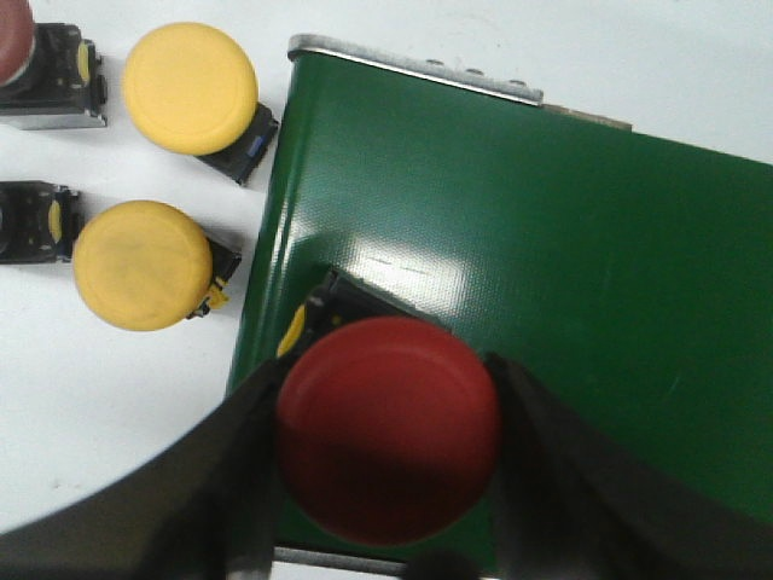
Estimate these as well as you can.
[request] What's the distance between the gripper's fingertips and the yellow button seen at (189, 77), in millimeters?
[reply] 118 millimeters
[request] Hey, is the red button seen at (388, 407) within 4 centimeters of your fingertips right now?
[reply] yes
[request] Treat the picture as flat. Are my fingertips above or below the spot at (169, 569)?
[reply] above
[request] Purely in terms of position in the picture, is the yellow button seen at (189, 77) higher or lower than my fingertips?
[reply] higher
